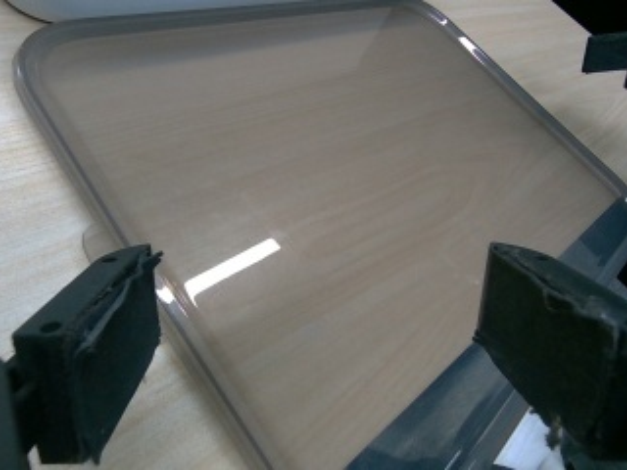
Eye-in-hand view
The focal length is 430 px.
Query: Where along the depth axis is the point at (51, 130), counting from the camera (centimeters)?
Result: 15.5cm
Query: Where along the depth axis is the point at (465, 134), counting from the camera (centimeters)?
Result: 28.0cm
Query: Where along the depth axis is the point at (61, 439), counting from the camera (centimeters)?
Result: 6.3cm
Query: Where along the depth axis is the point at (259, 202), counting from the camera (centimeters)?
Result: 17.9cm
